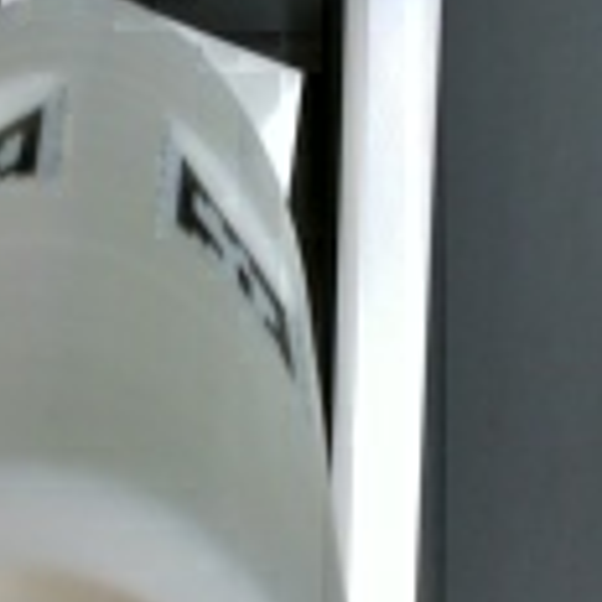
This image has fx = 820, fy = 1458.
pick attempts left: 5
1. Estimate depth: the point at x=505, y=204. Use millimeters.
It's about 264 millimeters away.
2. hey which is further back, the point at x=204, y=583 or the point at x=563, y=365
The point at x=563, y=365, I'd say.
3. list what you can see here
pale rounded object, black and white markers, white strip, dark grey surface, white angular corner
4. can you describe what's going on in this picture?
a pale, rounded object with black and white printed markers fills the left side of a blurry close-up. next to it is a bright white upright strip, and a plain dark grey surface covers the right side. a white angular corner pokes out behind the rounded object near the top.
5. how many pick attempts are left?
5 attempts
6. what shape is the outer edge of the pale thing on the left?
curved, like an arc
7. What's the length of the vector from the point at x=204, y=583 to the spot located at x=38, y=511 in millimeters?
Approximately 15 millimeters.
8. Which has the lower depth value, the spot located at x=38, y=511 or the point at x=516, y=547?
The spot located at x=38, y=511 is the nearer one.
